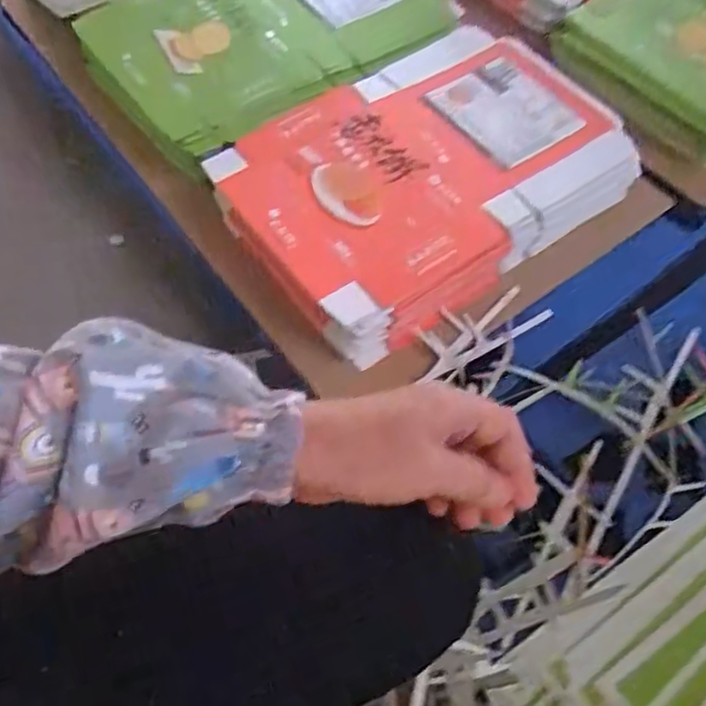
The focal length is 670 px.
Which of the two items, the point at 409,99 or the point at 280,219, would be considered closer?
the point at 280,219

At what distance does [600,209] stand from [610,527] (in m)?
0.387

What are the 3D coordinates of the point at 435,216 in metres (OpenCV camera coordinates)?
(0.092, -0.152, 0.744)

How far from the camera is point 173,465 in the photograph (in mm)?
286

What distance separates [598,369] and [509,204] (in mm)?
210

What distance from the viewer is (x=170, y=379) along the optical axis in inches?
11.97

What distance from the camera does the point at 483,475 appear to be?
31.8 cm

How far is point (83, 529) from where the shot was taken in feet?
0.940

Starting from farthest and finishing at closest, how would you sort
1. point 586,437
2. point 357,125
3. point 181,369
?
point 357,125, point 586,437, point 181,369

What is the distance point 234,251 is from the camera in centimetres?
95.0

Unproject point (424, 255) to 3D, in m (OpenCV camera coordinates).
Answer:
(0.077, -0.105, 0.722)

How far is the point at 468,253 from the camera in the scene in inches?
28.77

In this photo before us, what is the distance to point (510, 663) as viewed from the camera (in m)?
0.584

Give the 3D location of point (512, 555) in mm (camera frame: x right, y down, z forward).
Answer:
(162, 206, 682)

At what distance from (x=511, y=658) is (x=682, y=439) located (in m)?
0.315

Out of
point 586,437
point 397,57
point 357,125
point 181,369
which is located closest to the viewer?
point 181,369

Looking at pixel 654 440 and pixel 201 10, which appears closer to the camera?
pixel 654 440

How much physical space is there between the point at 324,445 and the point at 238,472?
40 millimetres

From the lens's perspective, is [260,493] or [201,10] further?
[201,10]

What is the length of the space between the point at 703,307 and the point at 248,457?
711 millimetres

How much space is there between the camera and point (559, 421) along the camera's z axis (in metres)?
0.729

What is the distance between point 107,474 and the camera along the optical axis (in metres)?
0.292

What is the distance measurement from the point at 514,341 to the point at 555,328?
0.194 ft
